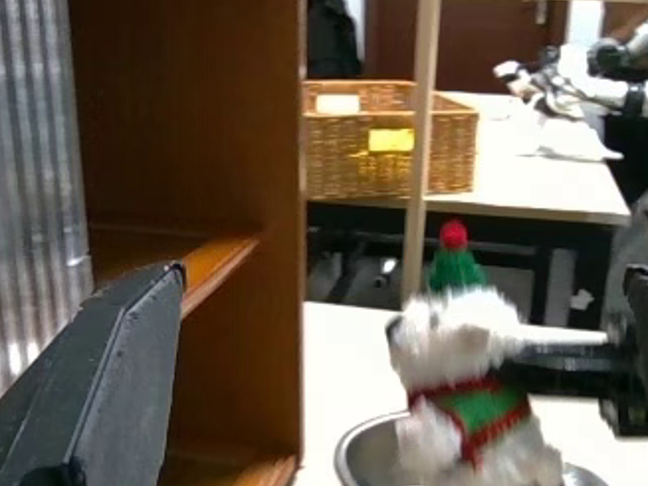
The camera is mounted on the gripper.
The spot at pixel (117, 312) and the spot at pixel (274, 169): which of them is farther from the lens?
Answer: spot at pixel (274, 169)
At what distance from the camera does the spot at pixel (367, 145) appear (millimeters)?
Answer: 1234
Depth ordering question: the spot at pixel (155, 383) in front of the spot at pixel (62, 157) relative to the camera? Write 1 for yes and 0 for no.
Answer: 1
